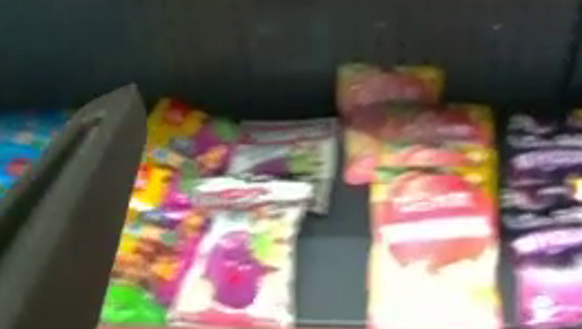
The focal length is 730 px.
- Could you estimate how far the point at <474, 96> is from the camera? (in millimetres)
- 795 mm.
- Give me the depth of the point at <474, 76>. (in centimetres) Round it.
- 78 cm.
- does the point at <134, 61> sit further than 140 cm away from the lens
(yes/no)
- No.
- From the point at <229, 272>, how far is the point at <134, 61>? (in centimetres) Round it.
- 28 cm.
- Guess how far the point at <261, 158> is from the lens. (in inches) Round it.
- 30 in.
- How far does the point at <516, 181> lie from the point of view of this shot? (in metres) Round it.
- 0.71 m.
